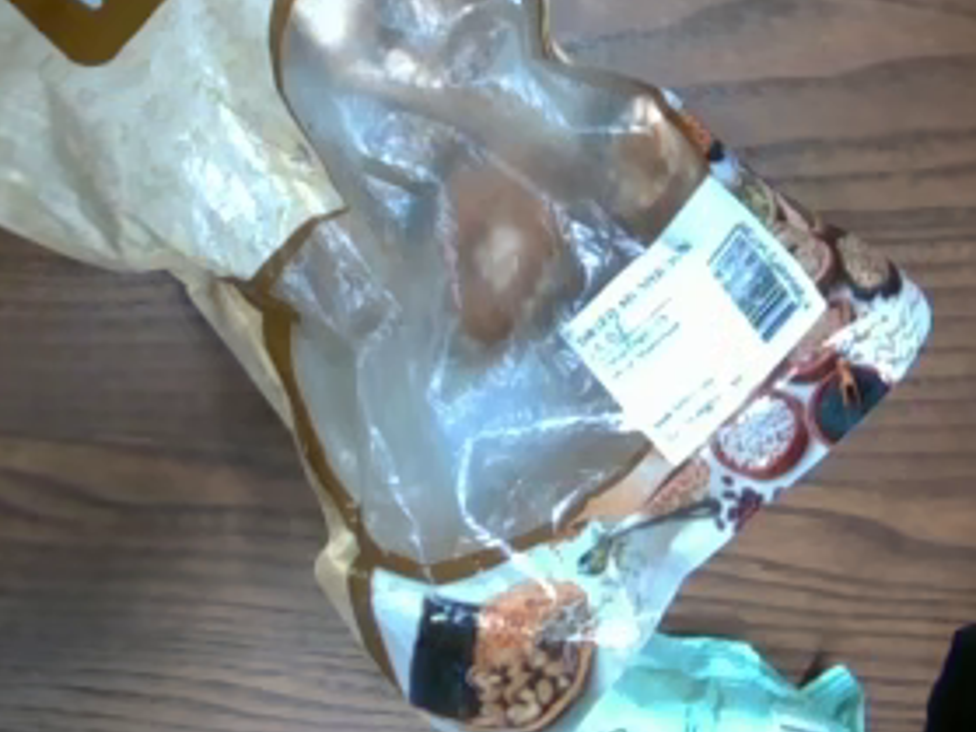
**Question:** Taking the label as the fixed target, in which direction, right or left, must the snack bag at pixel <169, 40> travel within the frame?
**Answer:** Right.

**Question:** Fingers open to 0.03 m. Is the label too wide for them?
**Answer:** Yes.

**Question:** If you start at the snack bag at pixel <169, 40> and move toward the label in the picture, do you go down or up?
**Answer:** Down.

